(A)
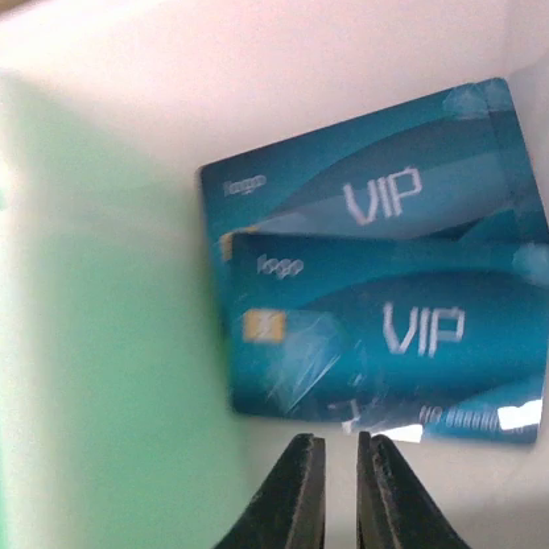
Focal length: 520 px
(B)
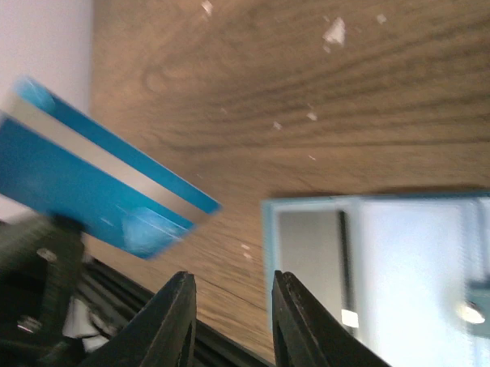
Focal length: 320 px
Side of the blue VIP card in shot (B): left.
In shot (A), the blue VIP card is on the right.
